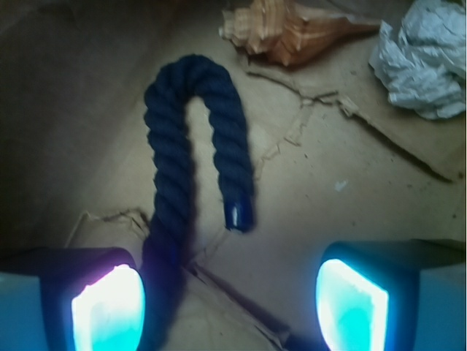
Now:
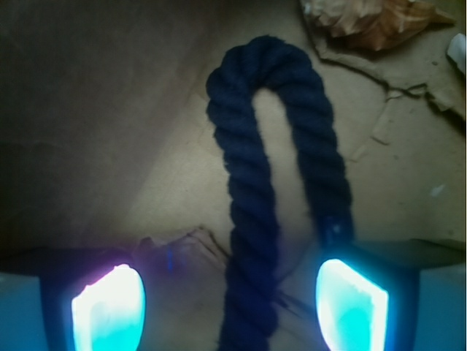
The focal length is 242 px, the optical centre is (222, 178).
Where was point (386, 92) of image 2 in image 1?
[301, 100]
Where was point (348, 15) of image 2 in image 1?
[253, 37]
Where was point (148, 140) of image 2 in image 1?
[98, 137]
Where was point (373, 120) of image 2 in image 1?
[288, 124]
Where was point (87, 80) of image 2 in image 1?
[45, 92]
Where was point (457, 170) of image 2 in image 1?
[363, 169]
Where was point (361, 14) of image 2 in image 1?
[262, 36]
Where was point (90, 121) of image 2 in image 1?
[48, 122]
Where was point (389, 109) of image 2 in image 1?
[301, 114]
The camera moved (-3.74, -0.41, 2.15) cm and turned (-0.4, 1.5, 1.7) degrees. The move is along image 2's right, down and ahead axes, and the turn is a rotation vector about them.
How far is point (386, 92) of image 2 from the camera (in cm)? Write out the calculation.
Match in image 1: (301, 100)
Lens distortion: too large to triangulate
Depth ≈ 10.4 cm
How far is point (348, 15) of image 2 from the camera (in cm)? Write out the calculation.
Match in image 1: (253, 37)
Lens distortion: too large to triangulate
Depth ≈ 8.2 cm
